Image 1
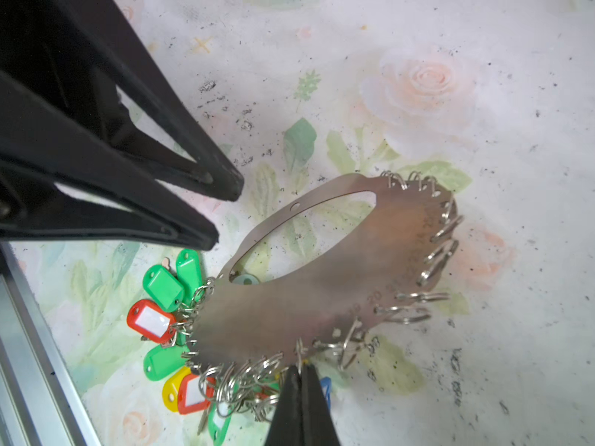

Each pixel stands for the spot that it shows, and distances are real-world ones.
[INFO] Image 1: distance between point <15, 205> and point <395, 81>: 26 centimeters.
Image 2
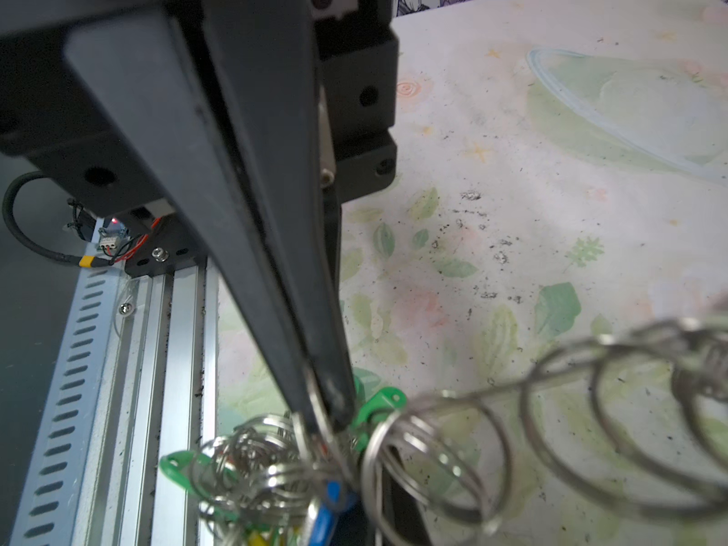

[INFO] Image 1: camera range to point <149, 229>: 9 centimeters.
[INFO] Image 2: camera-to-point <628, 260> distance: 24 centimeters.
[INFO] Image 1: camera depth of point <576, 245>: 17 centimeters.
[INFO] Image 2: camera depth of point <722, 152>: 29 centimeters.
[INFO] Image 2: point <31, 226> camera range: 34 centimeters.
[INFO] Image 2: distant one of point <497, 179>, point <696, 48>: Point <696, 48>.
